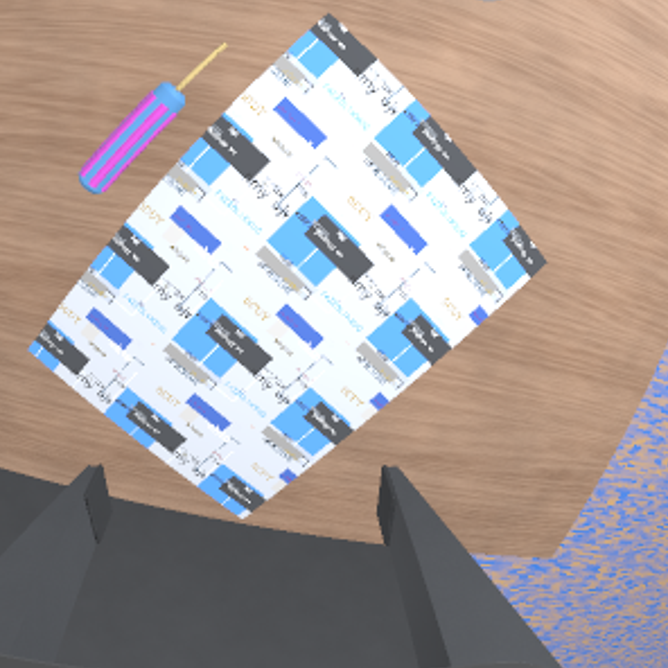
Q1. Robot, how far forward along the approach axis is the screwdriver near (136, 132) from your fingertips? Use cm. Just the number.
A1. 17.3

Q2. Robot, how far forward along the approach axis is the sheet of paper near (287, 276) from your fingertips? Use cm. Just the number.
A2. 19.5

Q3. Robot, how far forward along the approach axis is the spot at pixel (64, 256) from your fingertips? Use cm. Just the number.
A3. 19.8

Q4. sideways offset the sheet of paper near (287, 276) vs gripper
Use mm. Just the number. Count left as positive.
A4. -18

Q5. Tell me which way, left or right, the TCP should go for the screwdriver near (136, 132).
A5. left

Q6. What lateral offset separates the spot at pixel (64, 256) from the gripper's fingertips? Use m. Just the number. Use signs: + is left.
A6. +0.127

